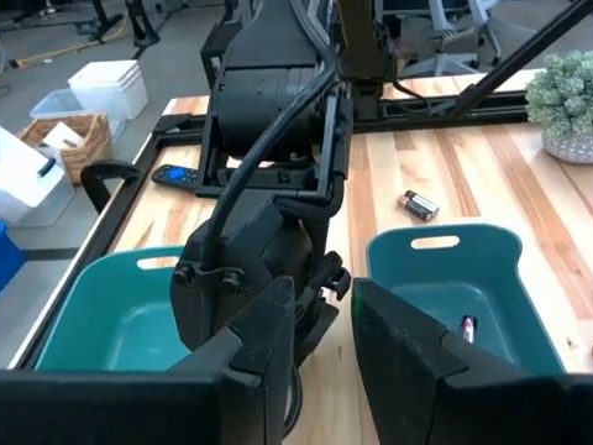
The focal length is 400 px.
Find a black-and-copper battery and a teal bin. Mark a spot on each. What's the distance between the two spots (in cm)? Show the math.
Black-and-copper battery: at (412, 202), depth ~ 52.2 cm
Teal bin: at (115, 334), depth ~ 43.2 cm
Gap in the image plane ~ 37.9 cm
Depth gap = 52.2 - 43.2 = 9.0 cm
Total distance = sqrt(gap in the image plane**2 + depth gap**2) = sqrt(37.9**2 + 9.0**2) = 39.0 cm
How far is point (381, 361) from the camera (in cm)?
8.1
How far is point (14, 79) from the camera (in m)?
3.623
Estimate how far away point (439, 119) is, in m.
0.654
